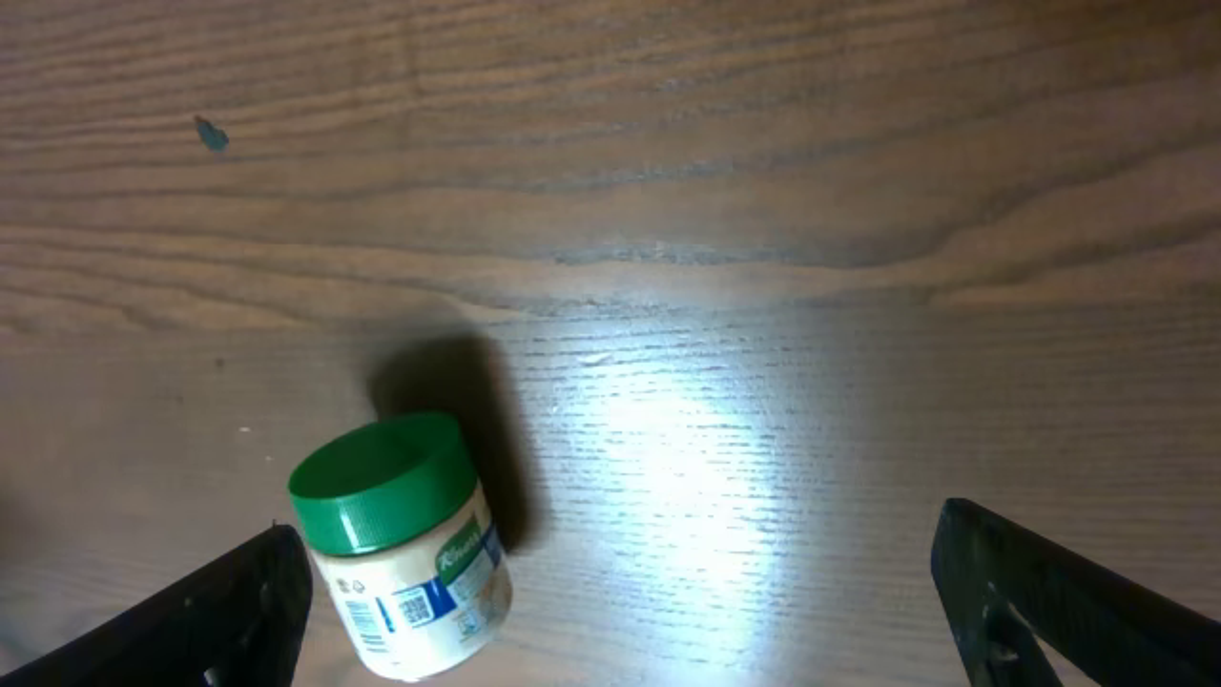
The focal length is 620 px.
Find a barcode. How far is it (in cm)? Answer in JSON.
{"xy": [357, 609], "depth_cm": 22.0}
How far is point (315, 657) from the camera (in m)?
0.353
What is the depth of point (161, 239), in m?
0.269
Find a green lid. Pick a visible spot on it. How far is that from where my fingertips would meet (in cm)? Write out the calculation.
Where the fingertips would meet: at (603, 568), depth ≈ 9.5 cm
Green lid: at (384, 483), depth ≈ 20.8 cm
Forward = object depth − fingertip depth = 20.8 − 9.5 = 11.3 cm
Right of the fingertips ≈ -7.4 cm
Down from the fingertips ≈ 1.3 cm
Total distance = √(forward² + right² + down²) = √(11.3² + (-7.4)² + 1.3²) = 13.6 cm
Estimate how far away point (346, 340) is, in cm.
26.2
